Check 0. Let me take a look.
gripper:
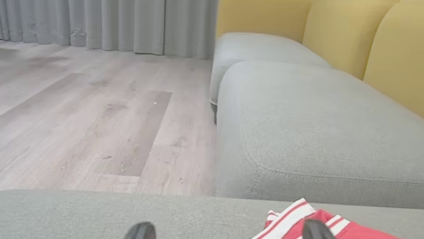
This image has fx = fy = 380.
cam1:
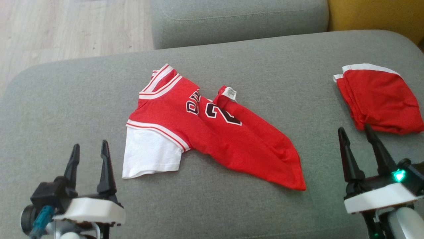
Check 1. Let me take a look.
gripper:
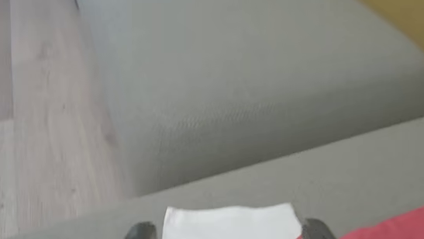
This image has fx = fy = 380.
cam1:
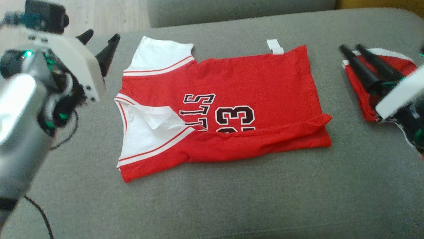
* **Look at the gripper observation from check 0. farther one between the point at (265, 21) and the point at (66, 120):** the point at (265, 21)
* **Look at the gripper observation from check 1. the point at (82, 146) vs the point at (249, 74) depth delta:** 0.4 m
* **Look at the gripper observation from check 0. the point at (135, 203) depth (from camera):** 0.5 m
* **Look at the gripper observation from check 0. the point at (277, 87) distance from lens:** 1.2 m
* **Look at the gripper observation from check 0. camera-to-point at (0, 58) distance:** 3.1 m
